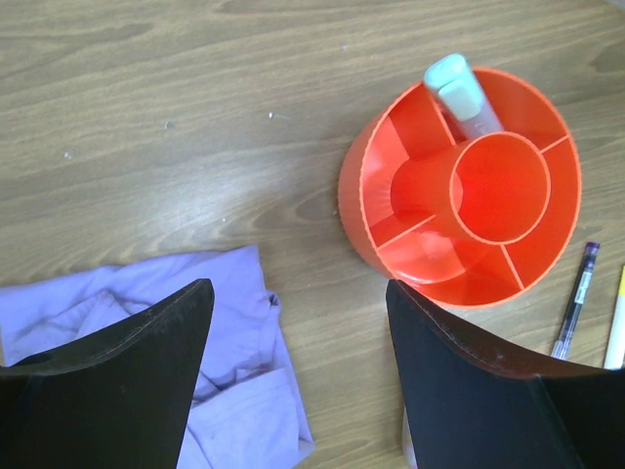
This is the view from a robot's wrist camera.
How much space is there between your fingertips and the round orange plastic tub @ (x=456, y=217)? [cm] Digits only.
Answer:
10.6
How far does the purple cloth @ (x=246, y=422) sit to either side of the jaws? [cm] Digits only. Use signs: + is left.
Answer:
+4.3
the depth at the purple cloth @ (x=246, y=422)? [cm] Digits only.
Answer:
27.5
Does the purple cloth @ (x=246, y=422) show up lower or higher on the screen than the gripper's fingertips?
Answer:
lower
